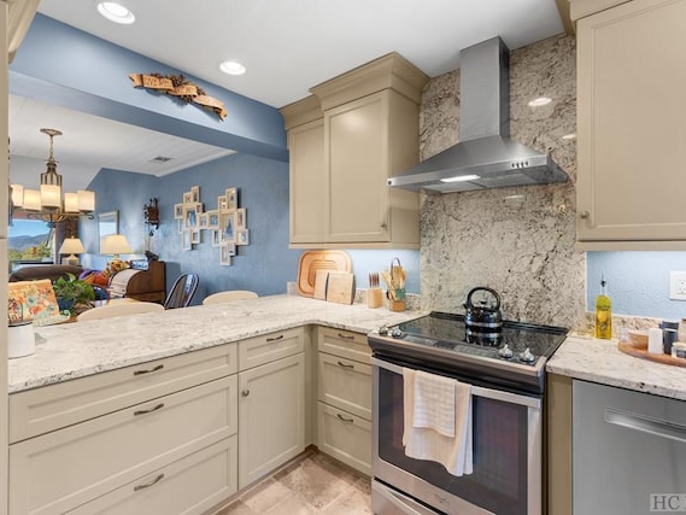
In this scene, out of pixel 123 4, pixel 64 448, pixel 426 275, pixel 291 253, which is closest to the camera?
pixel 64 448

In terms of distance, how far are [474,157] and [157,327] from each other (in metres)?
1.89

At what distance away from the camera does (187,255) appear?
4.98 metres

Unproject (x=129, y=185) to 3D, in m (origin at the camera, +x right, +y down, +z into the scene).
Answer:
(-3.71, -1.26, 6.18)

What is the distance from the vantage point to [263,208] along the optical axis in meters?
3.82

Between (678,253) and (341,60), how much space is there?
197 cm

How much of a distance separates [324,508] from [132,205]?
6.02 meters

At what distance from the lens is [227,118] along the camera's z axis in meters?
2.44

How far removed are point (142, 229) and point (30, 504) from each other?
5418 millimetres

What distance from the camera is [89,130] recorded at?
3.87 m

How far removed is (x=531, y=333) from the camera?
184 centimetres

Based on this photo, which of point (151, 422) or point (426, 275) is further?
point (426, 275)

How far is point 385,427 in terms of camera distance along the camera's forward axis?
177 centimetres

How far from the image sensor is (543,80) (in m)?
1.93

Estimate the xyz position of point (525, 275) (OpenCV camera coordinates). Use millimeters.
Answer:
(1030, 103, 2012)

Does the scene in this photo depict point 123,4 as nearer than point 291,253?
Yes

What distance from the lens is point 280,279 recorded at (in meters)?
3.61

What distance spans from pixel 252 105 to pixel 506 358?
2369 millimetres

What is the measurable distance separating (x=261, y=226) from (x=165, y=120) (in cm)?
176

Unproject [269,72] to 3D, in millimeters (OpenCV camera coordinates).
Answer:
(-463, -1159, 2235)

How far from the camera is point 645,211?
1415 millimetres

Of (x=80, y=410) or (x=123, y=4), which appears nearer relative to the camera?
(x=80, y=410)

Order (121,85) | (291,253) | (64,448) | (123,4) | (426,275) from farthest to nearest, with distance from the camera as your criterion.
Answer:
(291,253), (426,275), (121,85), (123,4), (64,448)
